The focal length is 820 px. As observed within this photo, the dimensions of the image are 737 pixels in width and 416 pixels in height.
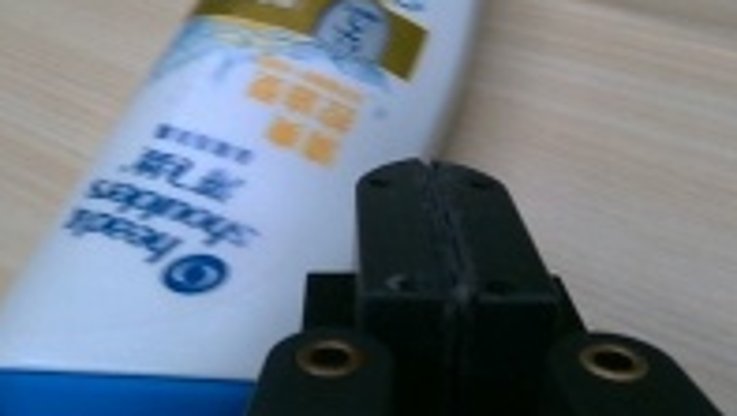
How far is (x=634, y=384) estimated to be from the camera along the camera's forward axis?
0.223ft

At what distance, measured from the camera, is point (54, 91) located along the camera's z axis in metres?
0.205

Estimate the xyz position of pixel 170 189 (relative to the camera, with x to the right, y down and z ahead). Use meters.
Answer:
(-0.034, -0.003, 0.139)

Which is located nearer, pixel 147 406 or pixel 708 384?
pixel 147 406

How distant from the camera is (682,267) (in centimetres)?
15.7

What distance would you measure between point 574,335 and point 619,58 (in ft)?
0.406

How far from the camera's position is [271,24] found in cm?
15.6

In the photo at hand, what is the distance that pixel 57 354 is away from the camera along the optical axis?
0.412ft

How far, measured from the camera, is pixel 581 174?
0.558 ft

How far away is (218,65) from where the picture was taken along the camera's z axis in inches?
5.99

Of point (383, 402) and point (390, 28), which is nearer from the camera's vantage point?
point (383, 402)

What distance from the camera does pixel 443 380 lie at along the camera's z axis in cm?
7.8

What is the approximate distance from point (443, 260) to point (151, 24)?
15.5 cm

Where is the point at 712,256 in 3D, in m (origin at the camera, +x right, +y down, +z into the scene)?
(0.065, 0.009, 0.157)

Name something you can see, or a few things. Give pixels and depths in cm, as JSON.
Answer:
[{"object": "bottle", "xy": [263, 148], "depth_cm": 14.3}]

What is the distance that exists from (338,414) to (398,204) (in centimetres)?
3.4

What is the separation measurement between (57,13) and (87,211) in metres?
0.103

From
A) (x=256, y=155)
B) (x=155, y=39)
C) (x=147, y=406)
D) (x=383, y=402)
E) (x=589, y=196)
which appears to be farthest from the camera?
(x=155, y=39)
